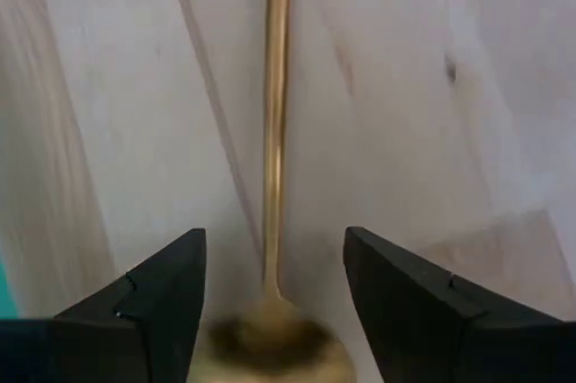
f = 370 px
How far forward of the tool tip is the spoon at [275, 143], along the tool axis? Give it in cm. about 2.0 cm
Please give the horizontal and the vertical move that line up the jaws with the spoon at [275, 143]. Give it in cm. left: 0.1 cm, up: 2.6 cm
